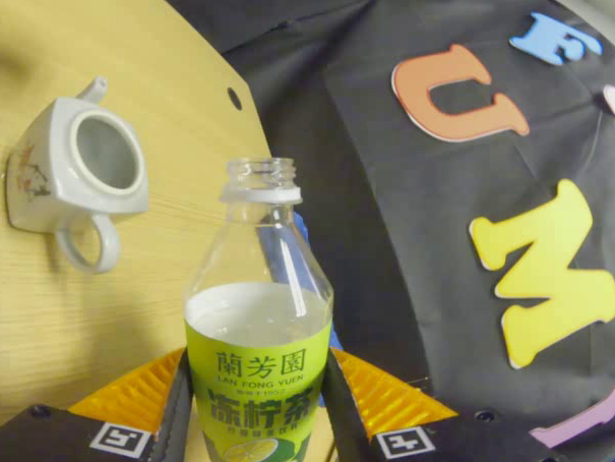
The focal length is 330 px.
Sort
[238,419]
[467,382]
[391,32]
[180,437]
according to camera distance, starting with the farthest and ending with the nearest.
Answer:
[391,32] > [467,382] > [238,419] > [180,437]

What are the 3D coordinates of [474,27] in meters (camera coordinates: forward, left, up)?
(0.739, -0.564, 0.705)

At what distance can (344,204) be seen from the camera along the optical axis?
2.226 feet

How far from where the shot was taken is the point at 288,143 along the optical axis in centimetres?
75.0

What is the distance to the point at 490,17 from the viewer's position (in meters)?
0.741

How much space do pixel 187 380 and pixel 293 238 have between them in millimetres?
79

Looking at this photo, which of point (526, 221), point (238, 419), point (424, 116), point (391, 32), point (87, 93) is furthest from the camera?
point (391, 32)

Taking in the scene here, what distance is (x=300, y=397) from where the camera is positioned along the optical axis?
115 mm

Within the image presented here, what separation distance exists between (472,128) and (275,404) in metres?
0.763

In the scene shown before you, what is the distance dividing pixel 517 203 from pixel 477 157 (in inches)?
5.78

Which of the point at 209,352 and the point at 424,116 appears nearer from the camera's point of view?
the point at 209,352

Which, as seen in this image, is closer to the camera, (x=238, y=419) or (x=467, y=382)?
(x=238, y=419)

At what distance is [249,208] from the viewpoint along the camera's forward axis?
0.373ft

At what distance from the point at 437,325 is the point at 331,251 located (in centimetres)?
27.3

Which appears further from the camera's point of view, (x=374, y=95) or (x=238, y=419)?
(x=374, y=95)

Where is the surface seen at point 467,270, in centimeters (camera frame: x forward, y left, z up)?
(58.2, -31.5, -9.0)

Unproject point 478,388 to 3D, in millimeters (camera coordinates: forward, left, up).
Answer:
(503, -344, -349)

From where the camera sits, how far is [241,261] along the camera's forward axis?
0.111 meters

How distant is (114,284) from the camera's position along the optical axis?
7.92 inches

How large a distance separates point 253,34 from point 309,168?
58.6cm

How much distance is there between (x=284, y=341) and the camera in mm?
104

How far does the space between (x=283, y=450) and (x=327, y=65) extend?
3.008 feet

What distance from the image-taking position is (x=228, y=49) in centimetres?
87.9
